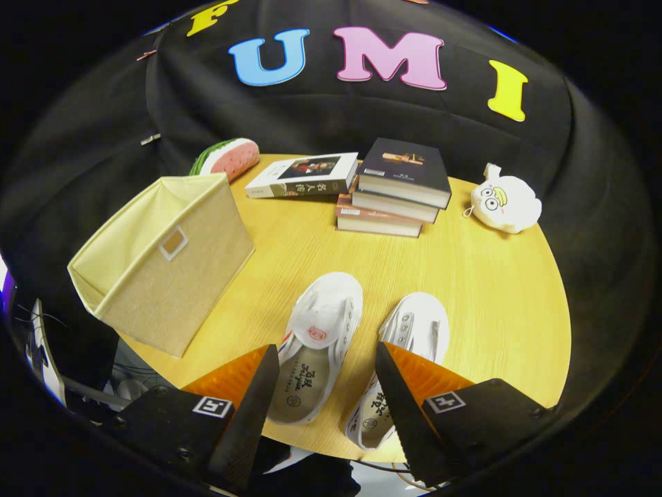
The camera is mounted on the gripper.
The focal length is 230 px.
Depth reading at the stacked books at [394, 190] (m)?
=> 0.378 meters
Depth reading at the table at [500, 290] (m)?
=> 0.317 meters
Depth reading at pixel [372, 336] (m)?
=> 0.284 meters
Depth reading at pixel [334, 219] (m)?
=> 0.474 meters
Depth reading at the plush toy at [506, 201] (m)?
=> 0.385 meters
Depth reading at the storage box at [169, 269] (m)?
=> 0.231 meters
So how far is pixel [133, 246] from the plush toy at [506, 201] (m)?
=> 0.776 meters
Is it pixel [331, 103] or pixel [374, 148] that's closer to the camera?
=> Pixel [374, 148]
